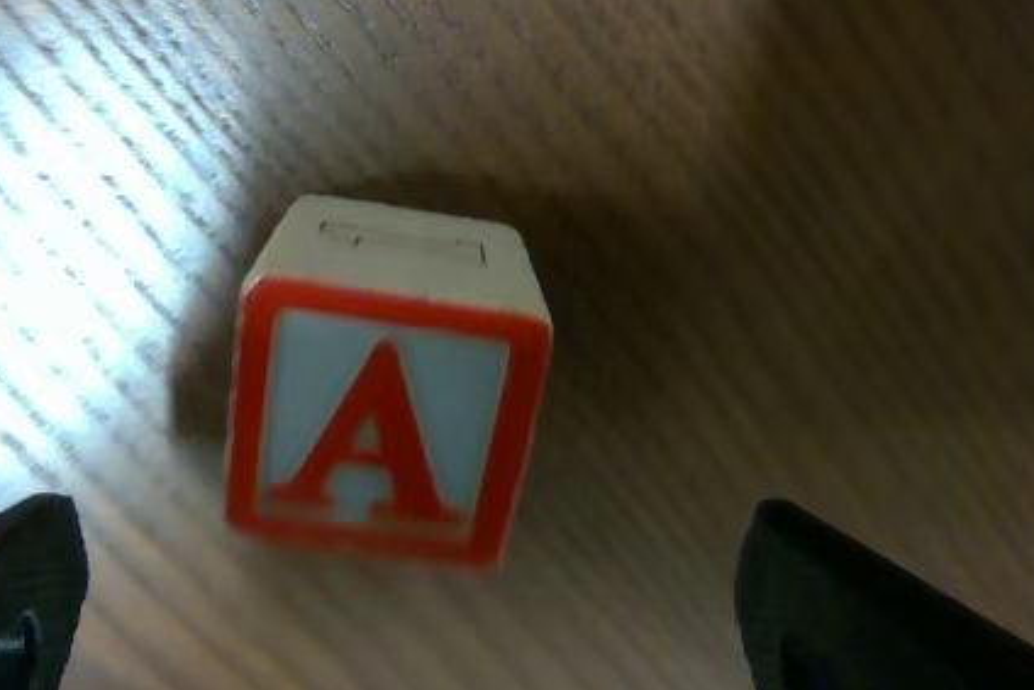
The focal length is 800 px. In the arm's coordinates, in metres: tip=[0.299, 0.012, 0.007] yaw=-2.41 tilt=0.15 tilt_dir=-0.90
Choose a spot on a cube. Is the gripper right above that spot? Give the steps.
Cube: at (393, 315)
Where the gripper would land: (395, 446)
Gap right in the picture ≈ 0.000 m
Gap up in the picture ≈ 0.033 m
Picture right, in the arm's axes = (cos(yaw), sin(yaw)) = (cos(-2.41), sin(-2.41)) = (-0.744, -0.668)
Picture up, in the arm's axes = (-sin(yaw), cos(yaw)) = (0.668, -0.744)
Move = gap right * picture right + gap up * picture up = 0.000 * (-0.744, -0.668) + 0.033 * (0.668, -0.744) = (0.022, -0.025) m
Target = tip + move = (0.299, 0.012) + (0.022, -0.025) = (0.321, -0.013) m
Length of the move = sqrt(0.022^2 + (-0.025)^2) = 0.033 m
Lined up (within 0.02 m)? 0.033 >= 0.02, so no
